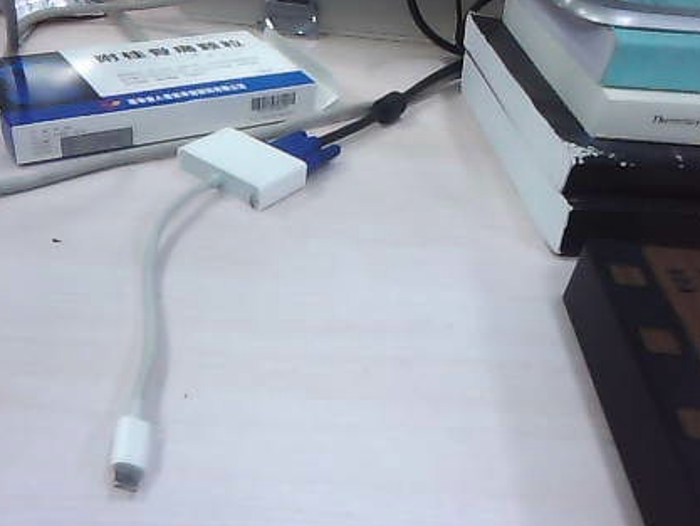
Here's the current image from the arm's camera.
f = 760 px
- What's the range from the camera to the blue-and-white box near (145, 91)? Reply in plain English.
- The photo places the blue-and-white box near (145, 91) at a depth of 0.442m.
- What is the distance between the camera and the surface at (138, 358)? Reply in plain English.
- The surface at (138, 358) has a depth from the camera of 0.297m.
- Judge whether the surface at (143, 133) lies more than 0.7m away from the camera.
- No
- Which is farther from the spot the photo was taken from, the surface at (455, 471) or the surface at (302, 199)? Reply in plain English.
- Depth comparison of the surface at (455, 471) and the surface at (302, 199): the farther is the surface at (302, 199).
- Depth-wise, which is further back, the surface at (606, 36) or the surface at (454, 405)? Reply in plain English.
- Between the surface at (454, 405) and the surface at (606, 36), the one that lies farther from the camera is the surface at (606, 36).
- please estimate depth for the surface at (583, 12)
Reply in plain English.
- Looking through the camera, the surface at (583, 12) is about 0.397m away.
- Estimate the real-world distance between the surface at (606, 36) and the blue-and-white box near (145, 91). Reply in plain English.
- The distance separating the surface at (606, 36) and the blue-and-white box near (145, 91) is roughly 0.253m.
